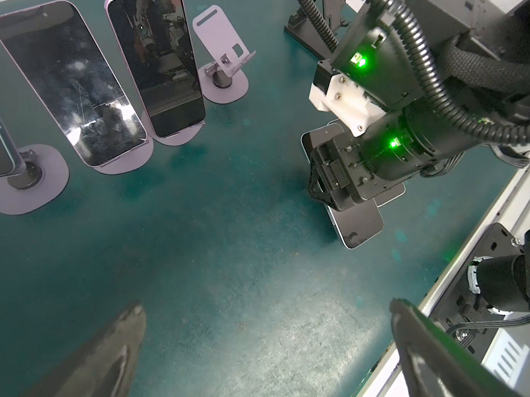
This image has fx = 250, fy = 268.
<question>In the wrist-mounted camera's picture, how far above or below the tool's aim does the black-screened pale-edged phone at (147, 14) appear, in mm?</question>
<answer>106 millimetres up</answer>
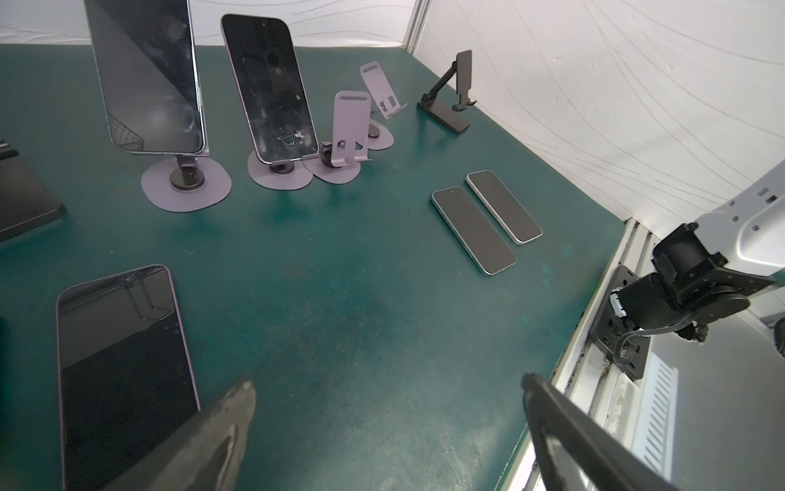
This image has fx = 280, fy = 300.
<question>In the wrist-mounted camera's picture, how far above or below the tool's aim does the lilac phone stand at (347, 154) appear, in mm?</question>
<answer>13 millimetres up</answer>
